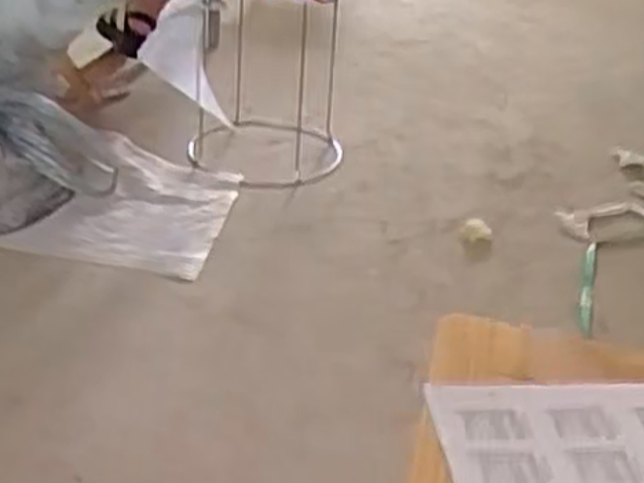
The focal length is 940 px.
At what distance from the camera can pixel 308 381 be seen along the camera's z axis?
1.44 meters

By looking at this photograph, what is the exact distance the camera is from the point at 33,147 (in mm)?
1695

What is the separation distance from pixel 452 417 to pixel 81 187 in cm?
131.9

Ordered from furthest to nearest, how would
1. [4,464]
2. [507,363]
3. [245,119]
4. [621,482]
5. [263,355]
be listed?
1. [245,119]
2. [263,355]
3. [4,464]
4. [507,363]
5. [621,482]

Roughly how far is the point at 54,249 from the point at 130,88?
1.983ft

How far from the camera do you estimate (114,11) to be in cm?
224.3

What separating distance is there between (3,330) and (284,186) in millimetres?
691

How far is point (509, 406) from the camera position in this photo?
60.3 centimetres

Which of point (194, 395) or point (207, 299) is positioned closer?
point (194, 395)

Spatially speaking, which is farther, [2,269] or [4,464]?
[2,269]

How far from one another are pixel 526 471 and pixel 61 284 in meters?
1.20

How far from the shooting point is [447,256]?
1757mm

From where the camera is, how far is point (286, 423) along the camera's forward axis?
4.386 ft

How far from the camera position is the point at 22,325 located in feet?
4.93

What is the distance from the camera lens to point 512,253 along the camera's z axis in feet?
5.88

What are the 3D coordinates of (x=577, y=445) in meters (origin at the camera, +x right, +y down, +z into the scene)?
(0.156, 0.125, 0.578)

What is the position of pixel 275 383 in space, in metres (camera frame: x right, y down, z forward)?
(-0.070, 0.214, 1.409)

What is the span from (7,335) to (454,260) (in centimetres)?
81.8

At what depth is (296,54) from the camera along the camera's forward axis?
235.1 centimetres

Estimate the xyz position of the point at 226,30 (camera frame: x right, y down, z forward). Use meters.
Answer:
(-0.251, -0.550, 2.449)

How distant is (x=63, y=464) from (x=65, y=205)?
2.167 feet

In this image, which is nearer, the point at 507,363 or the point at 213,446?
the point at 507,363

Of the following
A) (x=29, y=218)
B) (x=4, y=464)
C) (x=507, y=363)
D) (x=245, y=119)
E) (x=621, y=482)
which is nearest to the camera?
(x=621, y=482)
